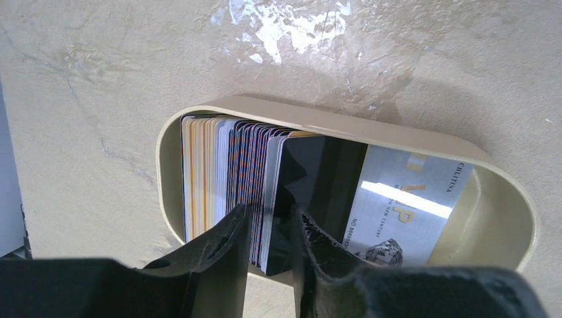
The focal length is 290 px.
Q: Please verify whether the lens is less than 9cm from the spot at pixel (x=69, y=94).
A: no
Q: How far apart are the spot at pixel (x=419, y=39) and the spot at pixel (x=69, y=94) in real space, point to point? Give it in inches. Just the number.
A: 9.8
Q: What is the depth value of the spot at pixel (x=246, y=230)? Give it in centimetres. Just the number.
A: 12.0
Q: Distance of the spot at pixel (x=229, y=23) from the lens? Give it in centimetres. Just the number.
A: 16.5
